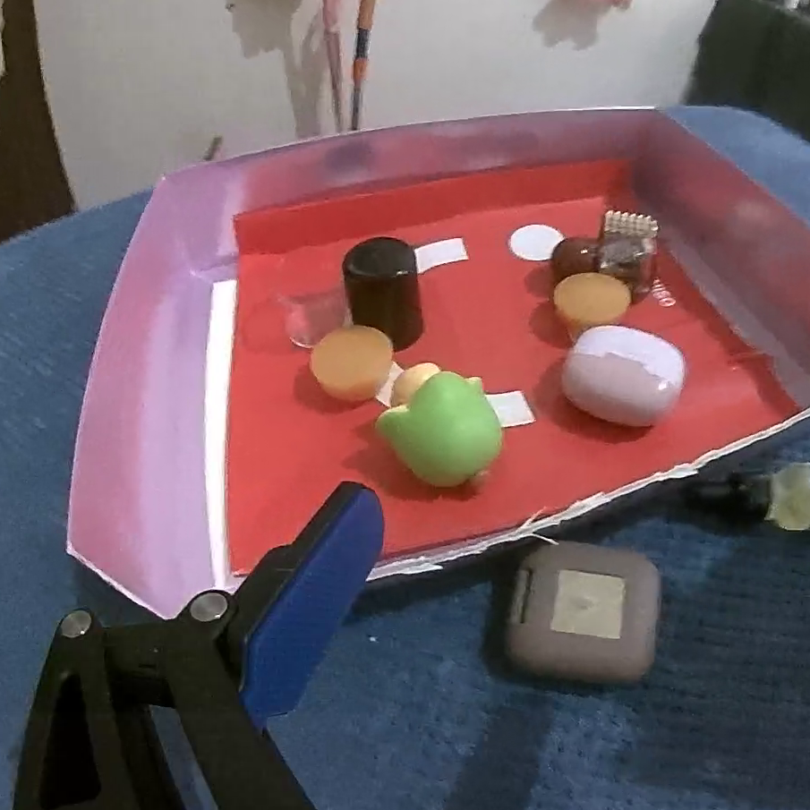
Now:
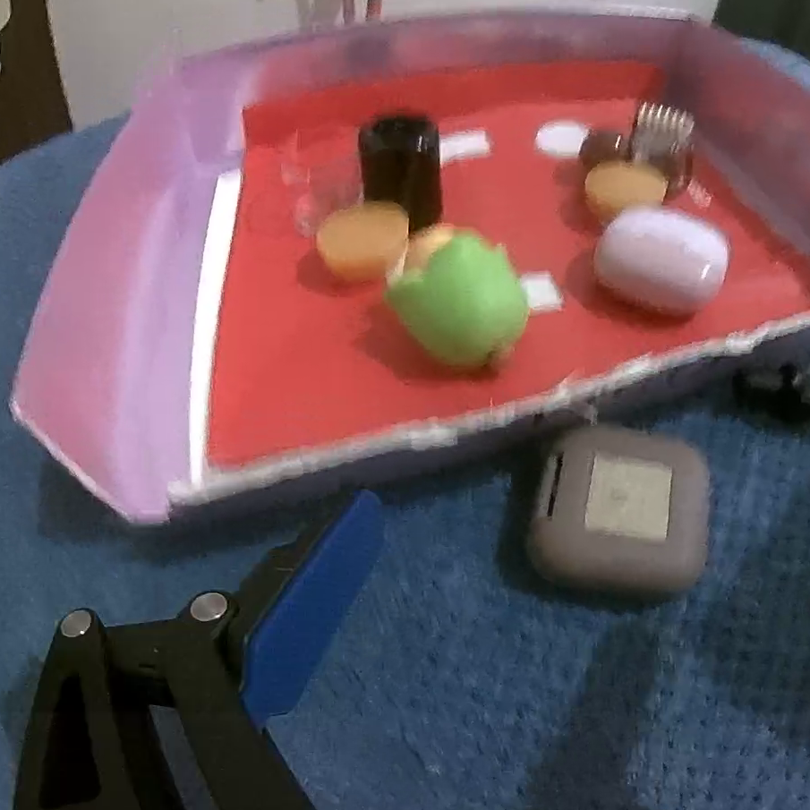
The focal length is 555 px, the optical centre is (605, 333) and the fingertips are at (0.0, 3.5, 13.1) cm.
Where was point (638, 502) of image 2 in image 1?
[596, 609]
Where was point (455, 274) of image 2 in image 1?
[436, 409]
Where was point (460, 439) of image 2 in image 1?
[444, 565]
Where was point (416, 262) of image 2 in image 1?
[403, 397]
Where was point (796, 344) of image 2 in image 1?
[744, 452]
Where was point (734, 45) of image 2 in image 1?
[697, 138]
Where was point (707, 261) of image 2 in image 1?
[664, 379]
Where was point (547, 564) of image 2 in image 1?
[521, 659]
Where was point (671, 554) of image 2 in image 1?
[625, 650]
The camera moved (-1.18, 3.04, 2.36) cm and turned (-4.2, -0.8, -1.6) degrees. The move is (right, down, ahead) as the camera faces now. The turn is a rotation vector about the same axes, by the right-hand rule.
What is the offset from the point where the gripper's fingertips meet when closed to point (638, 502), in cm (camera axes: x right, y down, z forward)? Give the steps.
Same point in image 1: (596, 609)
Lens distortion: too large to triangulate
Depth ≈ 14.5 cm
Right of the camera ≈ 0.9 cm
Down from the camera ≈ 4.6 cm
Offset = (right, down, depth) - fingertips = (0.9, 4.6, 14.5) - (0.0, 3.5, 13.1) = (0.9, 1.1, 1.4) cm
If I closed now, would that point be between the fingertips? maybe
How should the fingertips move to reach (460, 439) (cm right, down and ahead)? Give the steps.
Same point in image 1: (444, 565)
Lens distortion: too large to triangulate
Depth ≈ 13.3 cm
Right of the camera ≈ -3.6 cm
Down from the camera ≈ 2.7 cm
Offset = (right, down, depth) - fingertips = (-3.6, 2.7, 13.3) - (0.0, 3.5, 13.1) = (-3.6, -0.8, 0.2) cm
If I closed now, would that point be between the fingertips? maybe
